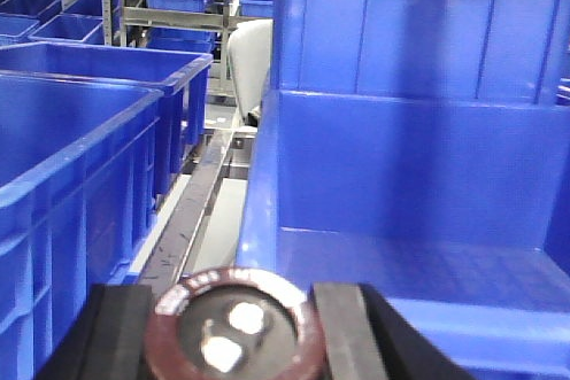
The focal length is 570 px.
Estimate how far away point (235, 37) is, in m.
1.482
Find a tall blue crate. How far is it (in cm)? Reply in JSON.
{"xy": [4, 190], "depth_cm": 29.3}
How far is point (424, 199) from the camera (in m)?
0.649
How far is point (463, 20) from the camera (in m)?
0.612
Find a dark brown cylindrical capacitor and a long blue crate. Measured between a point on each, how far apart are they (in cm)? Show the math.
Dark brown cylindrical capacitor: pixel (236, 344), depth ≈ 8.8 cm
Long blue crate: pixel (382, 28), depth ≈ 61.9 cm
Difference across the image ≈ 24.5 cm
Depth difference = 61.9 − 8.8 = 53.1 cm
Straight-line distance = √(difference across the image² + depth difference²) = √(24.5² + 53.1²) = 58.5 cm
